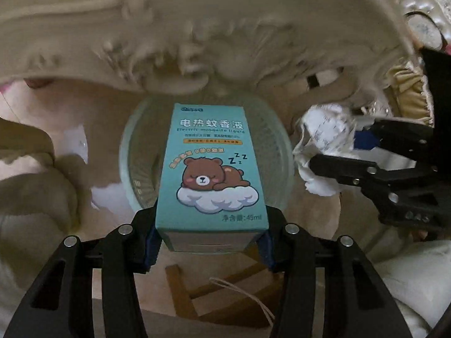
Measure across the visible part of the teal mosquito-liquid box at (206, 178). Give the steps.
Physical size ≈ 4.6 cm
Opposite edges: (161, 176), (260, 181)
Size in the image = √((260 - 161)² + (181 - 176)²) = 99 px
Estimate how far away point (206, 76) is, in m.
0.184
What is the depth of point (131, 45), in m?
0.125
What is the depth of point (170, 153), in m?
0.095
